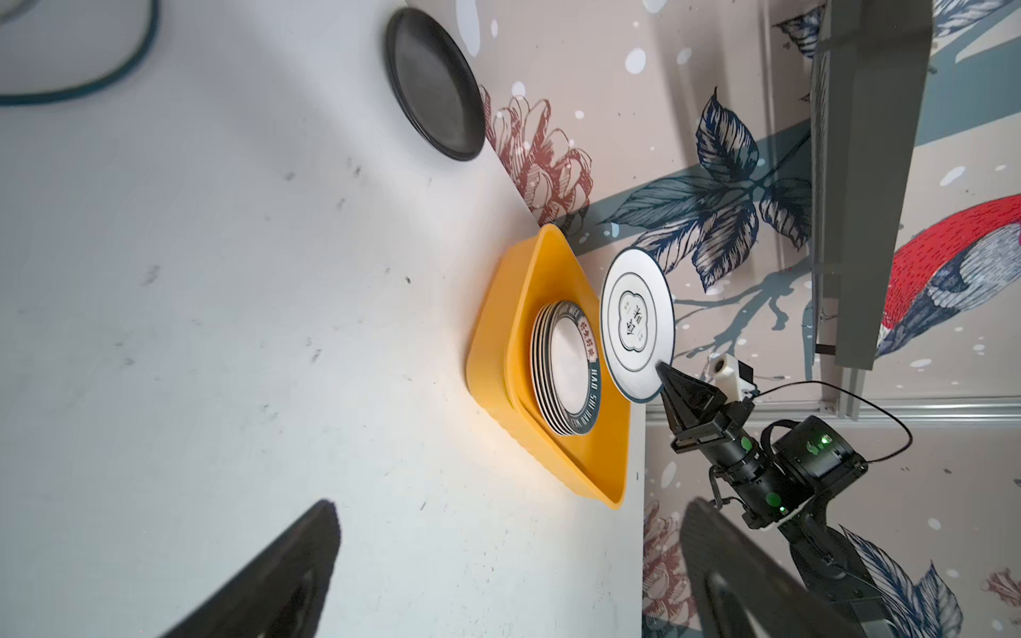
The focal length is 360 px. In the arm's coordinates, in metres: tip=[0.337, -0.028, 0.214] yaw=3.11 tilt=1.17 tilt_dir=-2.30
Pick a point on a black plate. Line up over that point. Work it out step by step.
Black plate: at (434, 85)
Spot straight below the gripper: (202, 477)
Offset right in the picture ≈ 0.127 m
Offset up in the picture ≈ 0.375 m
Picture right, in the arm's axes = (cos(yaw), sin(yaw)) = (cos(3.11), sin(3.11)) = (-1.000, 0.032)
Picture up, in the arm's axes = (-sin(yaw), cos(yaw)) = (-0.032, -1.000)
Move = offset right × picture right + offset up × picture up = 0.127 × (-1.000, 0.032) + 0.375 × (-0.032, -1.000) = (-0.139, -0.371) m
New position = tip + move = (0.337, -0.028) + (-0.139, -0.371) = (0.198, -0.399) m
Length of the move = √((-0.139)² + (-0.371)²) = 0.396 m
Lined up already (within 0.02 m)? 0.396 ≥ 0.02, so no
